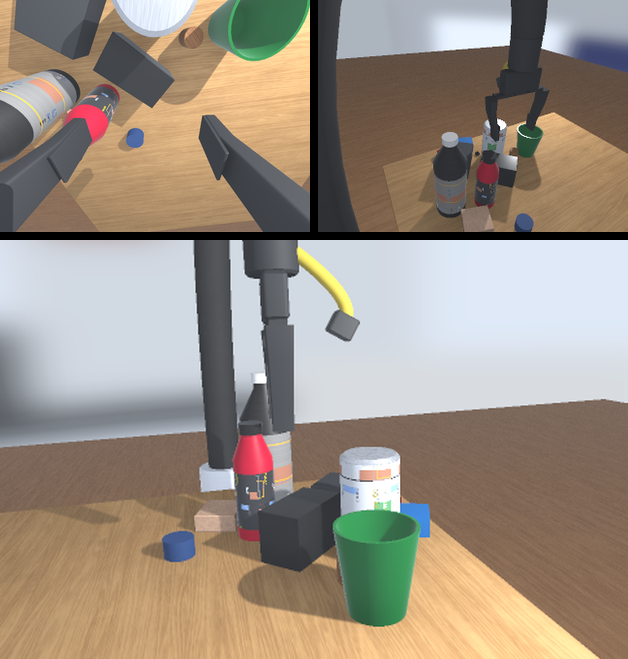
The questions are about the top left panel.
Seen from the camera, the box at (60, 24) lies at a depth of 154 mm.
Seen from the camera, the block at (133, 69) lies further off than the point at (158, 12) by about 77 mm.
The estimated depth of the cup at (257, 26) from the camera is 185 mm.
